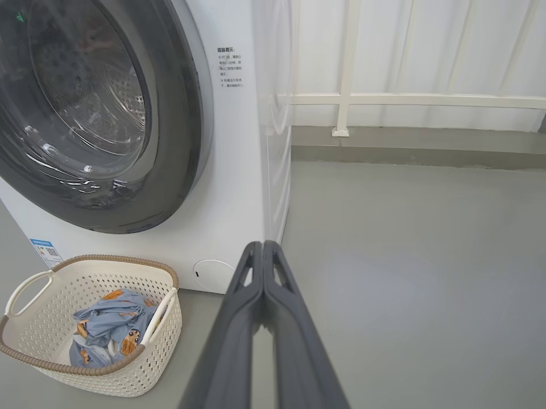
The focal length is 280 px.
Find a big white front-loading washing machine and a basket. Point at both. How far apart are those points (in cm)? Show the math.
Big white front-loading washing machine: pixel (115, 97), depth: about 45.1 cm
Basket: pixel (34, 330), depth: about 49.5 cm
Gap across the image: about 43.6 cm
Depth gap = 49.5 - 45.1 = 4.4 cm
Total distance = sqrt(gap across the image^2 + depth gap^2) = sqrt(43.6^2 + 4.4^2) = 43.8 cm
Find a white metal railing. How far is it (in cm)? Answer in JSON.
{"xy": [348, 98], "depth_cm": 105.9}
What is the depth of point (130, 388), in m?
0.419
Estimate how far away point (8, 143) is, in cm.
47.0
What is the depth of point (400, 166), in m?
1.038
